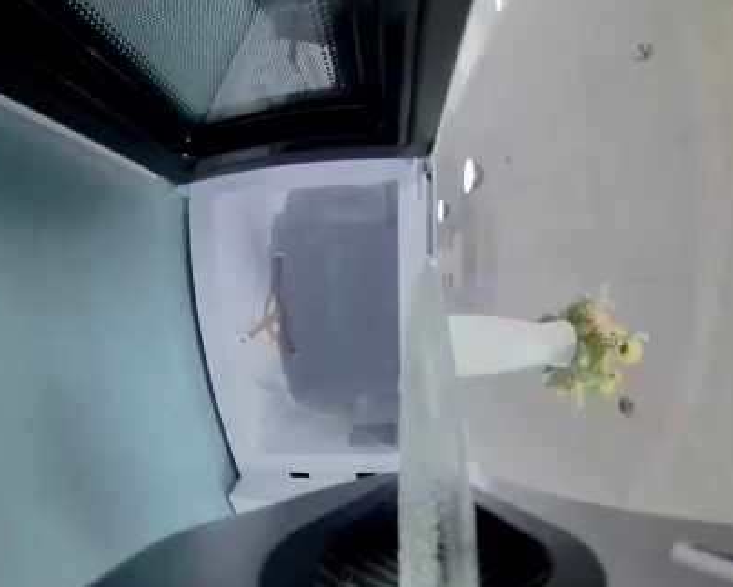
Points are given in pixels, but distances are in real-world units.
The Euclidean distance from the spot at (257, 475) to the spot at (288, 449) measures 0.057 metres.
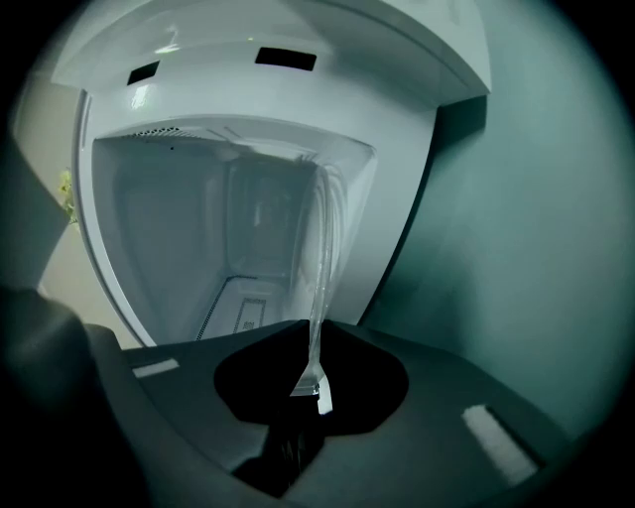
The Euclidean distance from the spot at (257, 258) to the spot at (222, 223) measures 0.115 metres.
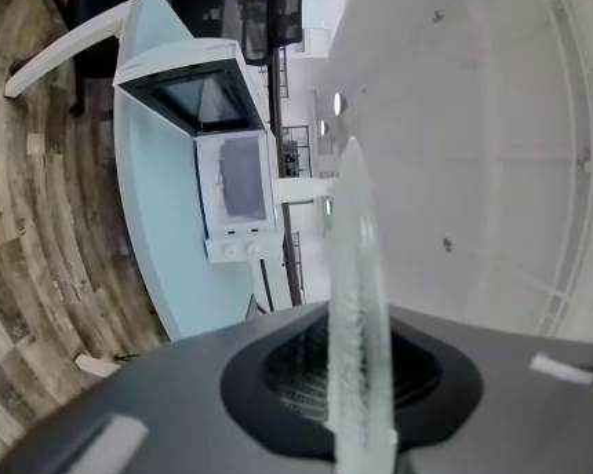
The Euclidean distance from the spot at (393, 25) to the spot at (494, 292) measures 4.551 metres.
